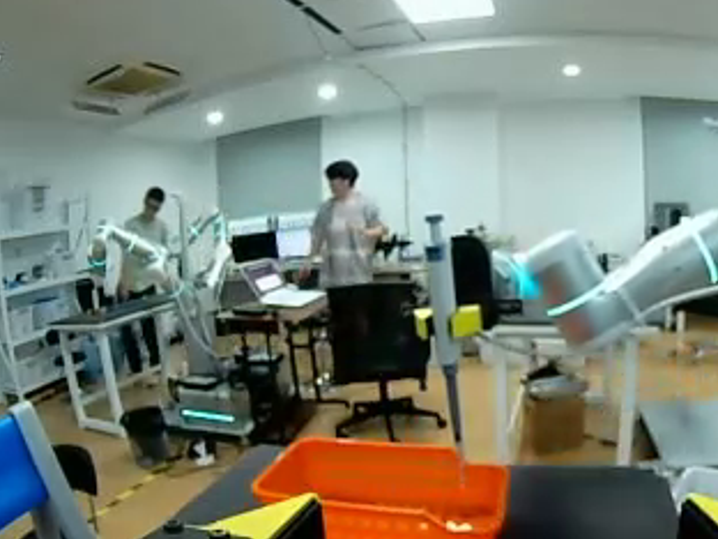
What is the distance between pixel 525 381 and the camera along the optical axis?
2.310 meters

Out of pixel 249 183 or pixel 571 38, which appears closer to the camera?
pixel 571 38

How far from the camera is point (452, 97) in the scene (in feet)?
16.562

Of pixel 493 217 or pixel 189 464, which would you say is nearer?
pixel 189 464

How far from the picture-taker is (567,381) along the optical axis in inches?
87.58

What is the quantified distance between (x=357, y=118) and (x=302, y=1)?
9.361 ft

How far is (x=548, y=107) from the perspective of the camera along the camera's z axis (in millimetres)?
4858

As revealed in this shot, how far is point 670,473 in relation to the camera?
1.597 meters

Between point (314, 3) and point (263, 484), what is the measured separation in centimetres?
309.8

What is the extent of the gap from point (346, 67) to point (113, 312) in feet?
8.763

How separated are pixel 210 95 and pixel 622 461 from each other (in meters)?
4.377

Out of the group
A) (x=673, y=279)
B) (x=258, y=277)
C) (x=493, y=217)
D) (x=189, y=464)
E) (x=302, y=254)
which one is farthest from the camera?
(x=302, y=254)

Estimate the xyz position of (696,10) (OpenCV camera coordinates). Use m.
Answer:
(2.103, -1.886, 2.408)

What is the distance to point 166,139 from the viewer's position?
5.745 meters

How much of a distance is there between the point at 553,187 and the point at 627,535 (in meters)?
4.948

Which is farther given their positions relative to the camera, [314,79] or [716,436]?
[314,79]

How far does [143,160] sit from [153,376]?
2.659 meters

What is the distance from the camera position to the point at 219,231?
354.2cm

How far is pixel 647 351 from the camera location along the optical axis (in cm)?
356.0

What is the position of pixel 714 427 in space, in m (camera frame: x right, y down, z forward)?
(1.696, 0.761, 1.821)

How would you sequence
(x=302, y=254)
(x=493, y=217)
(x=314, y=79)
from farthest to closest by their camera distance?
(x=302, y=254)
(x=493, y=217)
(x=314, y=79)

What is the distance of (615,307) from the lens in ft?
2.005

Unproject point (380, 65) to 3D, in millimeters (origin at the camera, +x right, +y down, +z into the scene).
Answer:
(103, -1765, 4010)
